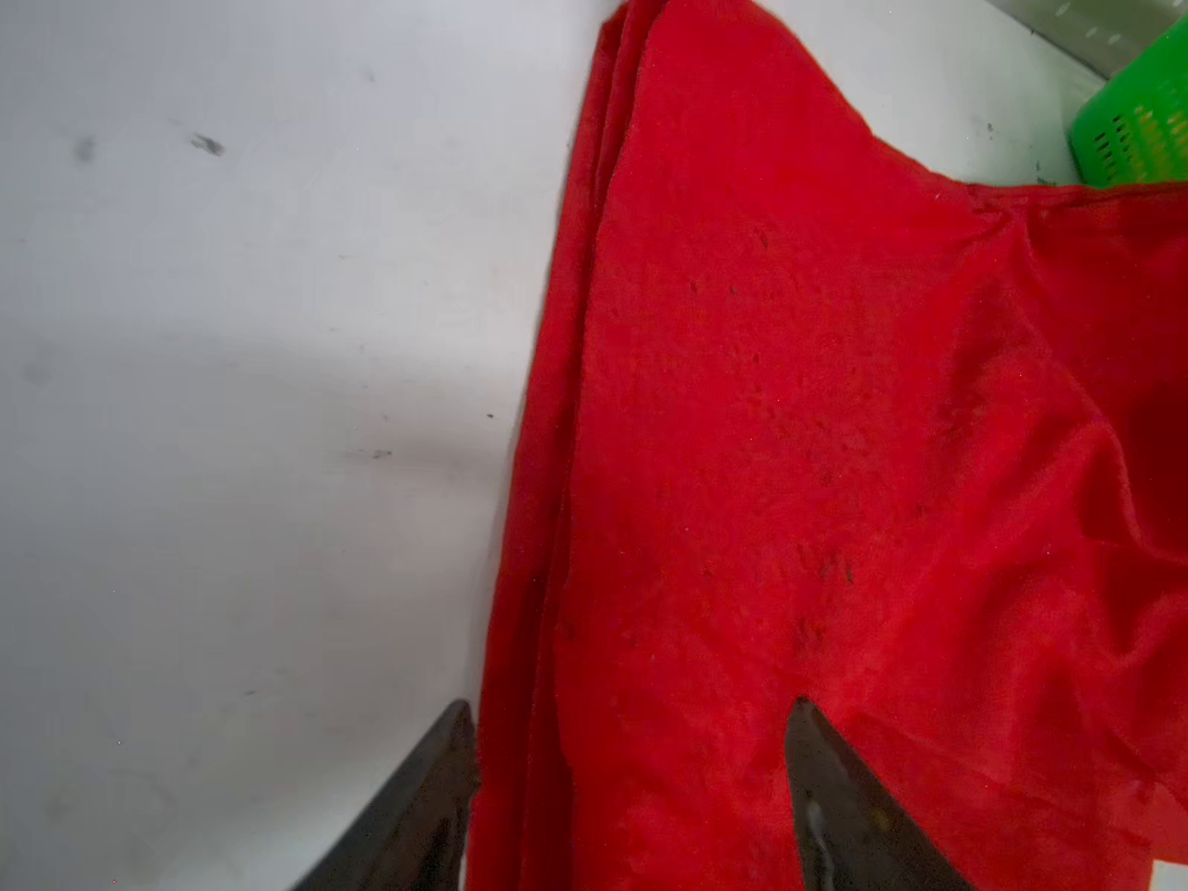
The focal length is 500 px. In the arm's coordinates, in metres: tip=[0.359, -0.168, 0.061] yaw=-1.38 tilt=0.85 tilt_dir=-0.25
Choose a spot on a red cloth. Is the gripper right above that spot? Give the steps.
Red cloth: at (929, 450)
Where the gripper would land: (549, 684)
Error right in the picture ≈ 0.150 m
Error up in the picture ≈ 0.071 m
Picture right, in the arm's axes = (cos(yaw), sin(yaw)) = (cos(-1.38), sin(-1.38)) = (0.190, -0.982)
Picture up, in the arm's axes = (-sin(yaw), cos(yaw)) = (0.982, 0.190)
Move = error right × picture right + error up × picture up = 0.150 × (0.190, -0.982) + 0.071 × (0.982, 0.190) = (0.098, -0.134) m
New position = tip + move = (0.359, -0.168) + (0.098, -0.134) = (0.457, -0.302) m
Distance to move = √(0.098² + (-0.134)²) = 0.166 m
Lined up (within 0.02 m)? 0.166 ≥ 0.02, so no
